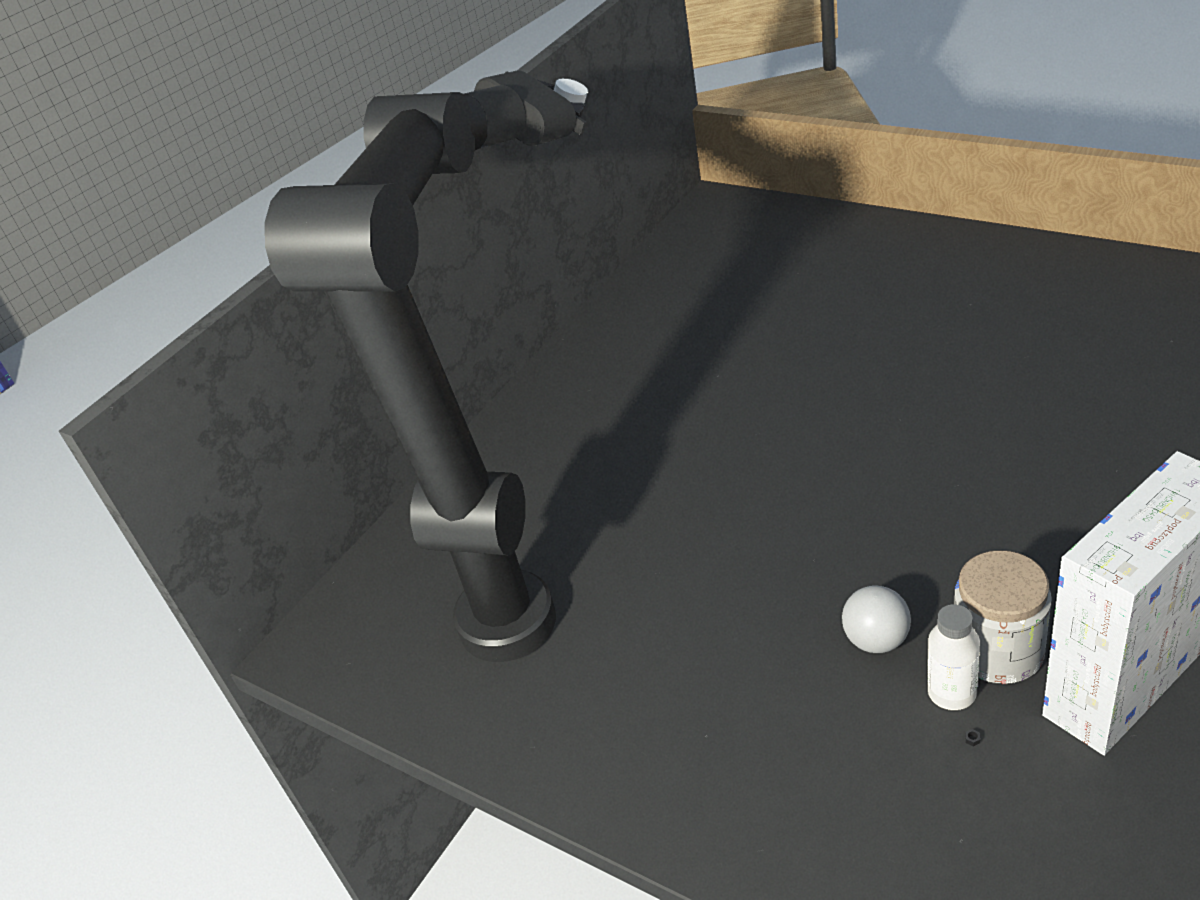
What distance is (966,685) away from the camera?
109.7 cm

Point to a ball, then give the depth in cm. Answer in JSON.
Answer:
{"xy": [876, 619], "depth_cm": 114.2}

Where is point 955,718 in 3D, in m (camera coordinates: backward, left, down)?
(-1.113, -0.336, 0.254)

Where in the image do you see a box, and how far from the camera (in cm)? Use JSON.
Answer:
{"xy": [1128, 608], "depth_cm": 92.9}

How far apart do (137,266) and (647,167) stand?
2.08 meters

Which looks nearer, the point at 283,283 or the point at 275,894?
the point at 283,283

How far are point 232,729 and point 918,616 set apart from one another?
1.31 metres

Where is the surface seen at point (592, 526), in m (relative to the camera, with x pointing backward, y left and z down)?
(-1.389, 0.009, 0.090)

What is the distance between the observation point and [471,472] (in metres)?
1.11

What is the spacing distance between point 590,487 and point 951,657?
51.6cm

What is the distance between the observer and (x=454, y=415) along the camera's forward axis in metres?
1.06

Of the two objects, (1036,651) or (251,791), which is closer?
(1036,651)

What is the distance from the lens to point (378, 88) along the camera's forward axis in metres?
3.80

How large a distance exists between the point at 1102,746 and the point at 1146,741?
4.5 cm

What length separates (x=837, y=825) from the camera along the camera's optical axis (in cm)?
105.2

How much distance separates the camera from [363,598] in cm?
136.6

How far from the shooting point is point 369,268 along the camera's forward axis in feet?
2.90

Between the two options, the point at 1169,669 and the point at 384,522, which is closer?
the point at 1169,669

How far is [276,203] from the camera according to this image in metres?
0.90
